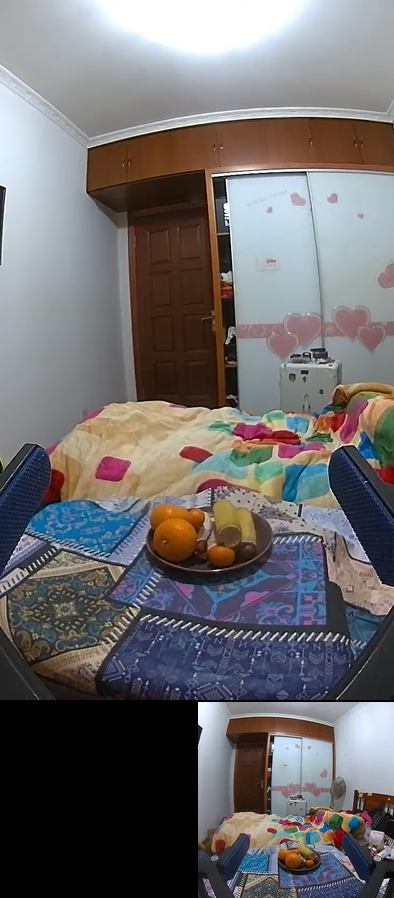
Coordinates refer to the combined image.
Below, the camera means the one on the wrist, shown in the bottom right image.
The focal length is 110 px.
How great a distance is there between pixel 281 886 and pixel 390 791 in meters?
1.524

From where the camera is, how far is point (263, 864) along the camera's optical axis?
1.382 feet

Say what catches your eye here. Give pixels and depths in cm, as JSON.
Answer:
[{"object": "patterned patchwork cloth", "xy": [266, 893], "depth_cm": 25.9}, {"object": "wooden headboard", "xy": [392, 805], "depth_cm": 104.7}, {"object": "dark round plate", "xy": [288, 866], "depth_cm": 38.2}, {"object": "rumpled colourful quilt", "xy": [296, 828], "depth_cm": 95.1}]

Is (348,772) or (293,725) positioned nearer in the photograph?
(348,772)

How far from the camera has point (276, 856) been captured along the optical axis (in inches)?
19.41

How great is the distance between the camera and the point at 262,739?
94.63 inches

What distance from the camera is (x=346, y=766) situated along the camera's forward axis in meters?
2.034

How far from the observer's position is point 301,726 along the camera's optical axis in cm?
217.6

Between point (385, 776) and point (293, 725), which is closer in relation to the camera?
point (385, 776)

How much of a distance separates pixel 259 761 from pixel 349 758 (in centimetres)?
213.8

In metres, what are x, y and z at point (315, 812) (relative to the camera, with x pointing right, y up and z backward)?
(0.241, -0.150, -1.345)

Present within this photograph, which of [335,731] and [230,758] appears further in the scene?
[230,758]

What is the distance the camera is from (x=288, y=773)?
7.612ft

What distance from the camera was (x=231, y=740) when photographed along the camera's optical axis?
7.302 ft

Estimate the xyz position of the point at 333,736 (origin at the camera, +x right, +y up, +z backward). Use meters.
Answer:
(0.920, 1.578, -2.363)

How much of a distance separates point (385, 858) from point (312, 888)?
0.727 m

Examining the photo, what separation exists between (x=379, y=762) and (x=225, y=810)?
318.7 cm

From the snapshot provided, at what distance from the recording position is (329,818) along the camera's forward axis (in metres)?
1.013
